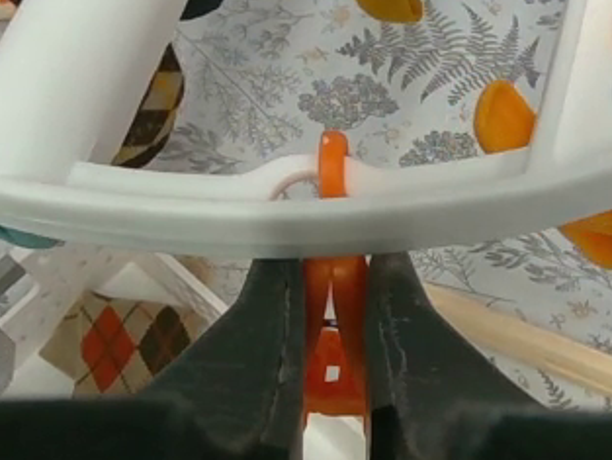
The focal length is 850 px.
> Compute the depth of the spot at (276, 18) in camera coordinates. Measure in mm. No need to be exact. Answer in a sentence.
It's roughly 682 mm from the lens.
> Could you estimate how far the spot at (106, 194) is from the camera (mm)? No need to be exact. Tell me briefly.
Depth: 122 mm.
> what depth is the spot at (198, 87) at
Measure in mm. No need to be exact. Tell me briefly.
Approximately 660 mm.
